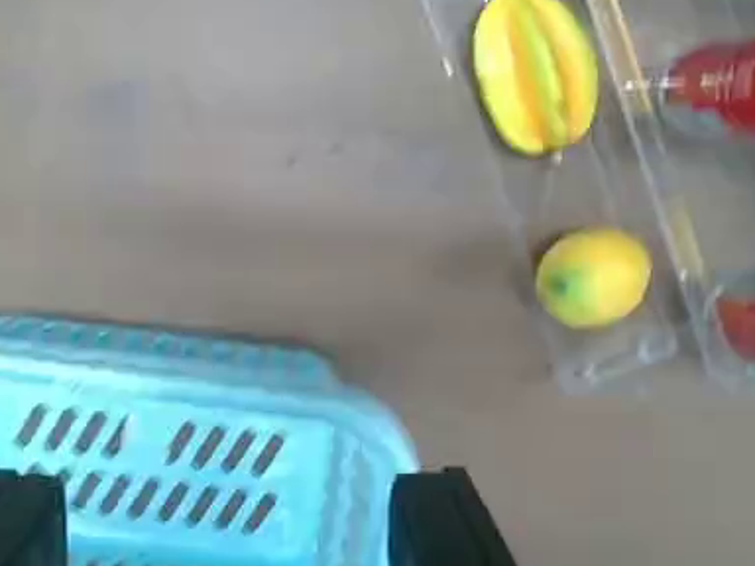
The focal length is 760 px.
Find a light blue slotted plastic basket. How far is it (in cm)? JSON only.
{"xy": [229, 474], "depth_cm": 56.1}
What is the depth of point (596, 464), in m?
0.557
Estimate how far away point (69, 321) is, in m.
0.547
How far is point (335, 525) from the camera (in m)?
0.493
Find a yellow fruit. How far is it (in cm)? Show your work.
Location: (535, 61)
Opposite edges: (474, 70), (596, 70)
Span in pixels = 596 - 474 = 122 px
True span: about 7.4 cm
Distance = focal length * true span / span in pixels = 760 * 7.4 / 122 = 46.1 cm
